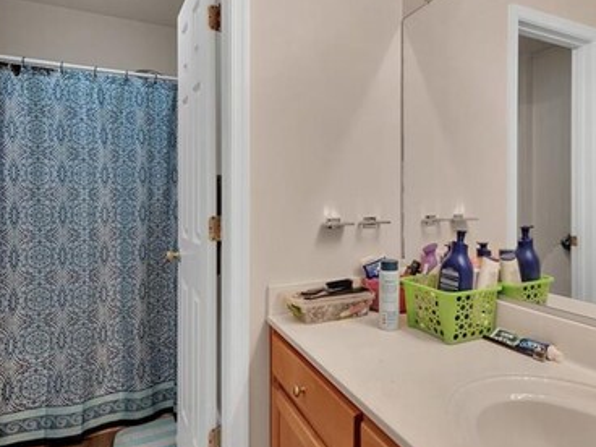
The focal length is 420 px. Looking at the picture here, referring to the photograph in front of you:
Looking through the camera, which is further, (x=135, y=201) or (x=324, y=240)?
(x=135, y=201)

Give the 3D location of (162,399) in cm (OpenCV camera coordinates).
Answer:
(-70, 94, 246)

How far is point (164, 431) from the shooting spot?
2.29m

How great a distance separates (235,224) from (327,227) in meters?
0.32

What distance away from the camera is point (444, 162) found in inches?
55.4

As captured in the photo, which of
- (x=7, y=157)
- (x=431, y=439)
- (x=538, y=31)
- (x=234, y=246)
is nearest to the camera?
(x=431, y=439)

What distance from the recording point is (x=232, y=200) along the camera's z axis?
132cm

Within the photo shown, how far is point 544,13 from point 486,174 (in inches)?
18.4

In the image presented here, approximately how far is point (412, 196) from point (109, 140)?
5.39ft

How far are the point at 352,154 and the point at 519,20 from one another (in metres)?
0.66

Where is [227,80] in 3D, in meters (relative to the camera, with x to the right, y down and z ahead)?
(-0.21, -0.45, 1.31)

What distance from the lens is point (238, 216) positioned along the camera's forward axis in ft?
4.34

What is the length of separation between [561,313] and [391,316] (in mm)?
439

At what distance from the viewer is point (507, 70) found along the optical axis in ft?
3.68

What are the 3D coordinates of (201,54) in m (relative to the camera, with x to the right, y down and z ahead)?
(-0.33, -0.61, 1.53)

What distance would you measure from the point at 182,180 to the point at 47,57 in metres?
1.43

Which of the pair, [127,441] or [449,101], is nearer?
[449,101]

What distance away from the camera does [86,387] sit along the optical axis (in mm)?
2304

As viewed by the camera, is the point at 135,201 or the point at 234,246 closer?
the point at 234,246

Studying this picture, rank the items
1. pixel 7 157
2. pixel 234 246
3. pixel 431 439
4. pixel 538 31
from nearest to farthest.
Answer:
pixel 431 439
pixel 538 31
pixel 234 246
pixel 7 157

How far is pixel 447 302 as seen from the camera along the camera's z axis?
3.49 feet

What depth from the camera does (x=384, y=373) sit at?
916 millimetres

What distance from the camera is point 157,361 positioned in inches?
96.6
